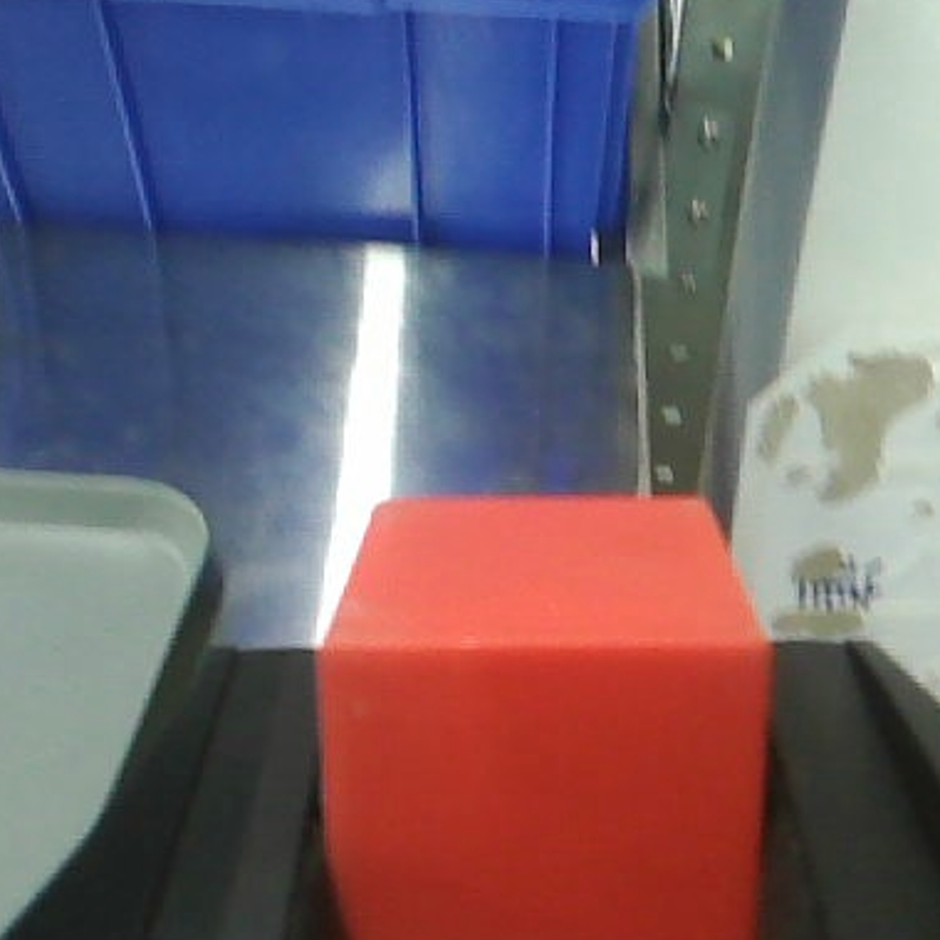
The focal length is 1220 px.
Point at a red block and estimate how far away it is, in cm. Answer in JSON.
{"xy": [547, 666], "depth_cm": 8.8}
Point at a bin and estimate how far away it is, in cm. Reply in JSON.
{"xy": [394, 60], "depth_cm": 53.0}
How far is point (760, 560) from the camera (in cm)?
91.3
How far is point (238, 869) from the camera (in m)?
0.083
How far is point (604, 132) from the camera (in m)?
0.553
